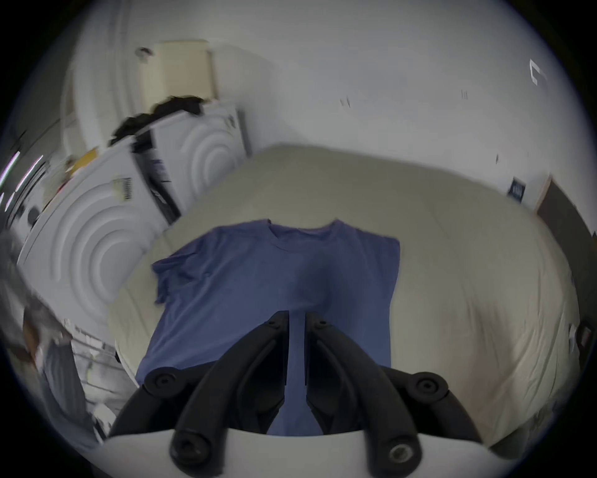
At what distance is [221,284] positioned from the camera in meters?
0.344

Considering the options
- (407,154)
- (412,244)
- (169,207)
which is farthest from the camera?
(407,154)

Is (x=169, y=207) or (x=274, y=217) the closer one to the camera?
(x=274, y=217)

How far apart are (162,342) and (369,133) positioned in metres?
1.147

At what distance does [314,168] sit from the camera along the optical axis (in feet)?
2.068

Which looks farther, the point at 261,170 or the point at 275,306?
the point at 261,170

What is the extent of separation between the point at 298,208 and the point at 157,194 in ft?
1.889

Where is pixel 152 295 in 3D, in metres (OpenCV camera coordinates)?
(-0.368, 0.139, 0.329)

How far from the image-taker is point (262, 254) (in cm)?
38.1

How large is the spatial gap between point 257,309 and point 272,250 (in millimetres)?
135

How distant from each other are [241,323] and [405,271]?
13.19 inches

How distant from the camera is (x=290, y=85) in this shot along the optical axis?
71.6cm

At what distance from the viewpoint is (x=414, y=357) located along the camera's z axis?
207 mm

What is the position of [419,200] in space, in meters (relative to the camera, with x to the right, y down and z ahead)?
(0.383, -0.124, 0.467)

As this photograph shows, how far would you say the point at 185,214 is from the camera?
51.7cm

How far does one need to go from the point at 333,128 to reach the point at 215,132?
614mm

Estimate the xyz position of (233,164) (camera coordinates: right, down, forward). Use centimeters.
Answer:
(-35.6, -41.1, 86.1)

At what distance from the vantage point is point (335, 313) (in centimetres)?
28.2

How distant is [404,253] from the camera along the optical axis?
0.343m

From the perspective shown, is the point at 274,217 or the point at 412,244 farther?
the point at 274,217

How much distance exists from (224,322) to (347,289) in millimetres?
239

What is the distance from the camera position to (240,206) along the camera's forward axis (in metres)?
0.504

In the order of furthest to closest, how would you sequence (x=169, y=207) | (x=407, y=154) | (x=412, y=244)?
(x=407, y=154) > (x=169, y=207) > (x=412, y=244)
